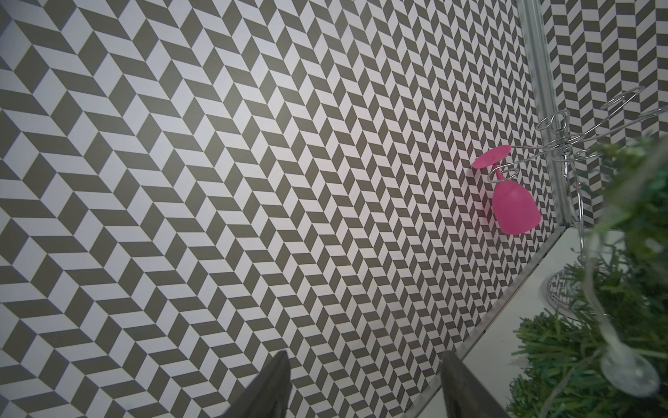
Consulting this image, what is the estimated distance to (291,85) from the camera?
0.349 meters

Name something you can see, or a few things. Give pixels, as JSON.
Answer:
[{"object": "string light", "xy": [628, 371]}]

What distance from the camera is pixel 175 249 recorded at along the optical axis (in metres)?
0.308

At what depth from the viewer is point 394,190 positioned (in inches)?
17.59

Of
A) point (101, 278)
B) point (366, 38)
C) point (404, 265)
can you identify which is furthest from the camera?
point (404, 265)

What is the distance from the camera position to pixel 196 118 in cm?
30.3

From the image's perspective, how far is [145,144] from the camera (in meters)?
0.284

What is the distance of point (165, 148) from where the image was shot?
292 mm

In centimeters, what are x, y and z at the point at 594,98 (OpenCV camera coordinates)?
(57.6, -26.9, 54.7)

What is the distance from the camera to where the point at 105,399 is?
0.290 m

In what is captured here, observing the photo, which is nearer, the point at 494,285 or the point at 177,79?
the point at 177,79

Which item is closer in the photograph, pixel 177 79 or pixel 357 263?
pixel 177 79

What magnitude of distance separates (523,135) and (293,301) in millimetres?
662

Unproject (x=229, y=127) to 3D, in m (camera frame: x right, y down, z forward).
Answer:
(-0.163, -0.118, 0.320)

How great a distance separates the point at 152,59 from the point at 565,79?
2.703ft

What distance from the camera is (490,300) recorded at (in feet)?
1.926

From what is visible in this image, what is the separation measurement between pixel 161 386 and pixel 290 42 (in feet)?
1.599

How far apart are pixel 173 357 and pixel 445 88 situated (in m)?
0.628
